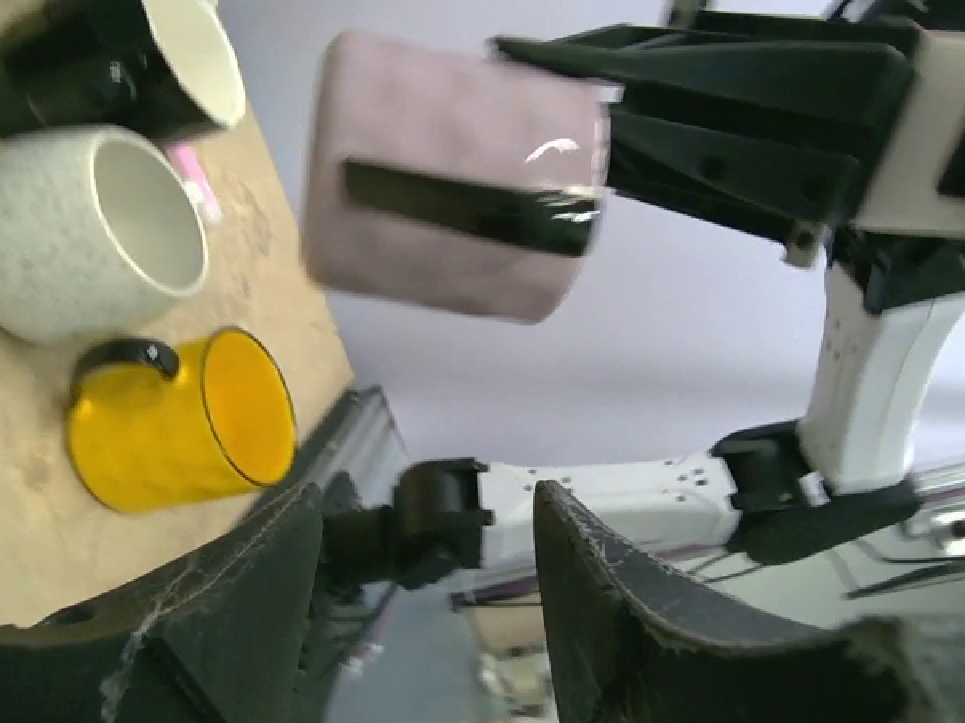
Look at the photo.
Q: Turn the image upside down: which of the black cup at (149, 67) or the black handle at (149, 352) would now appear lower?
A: The black cup.
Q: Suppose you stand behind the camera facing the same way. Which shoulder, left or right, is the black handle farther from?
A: Right.
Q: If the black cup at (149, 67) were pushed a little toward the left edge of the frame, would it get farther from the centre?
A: Yes.
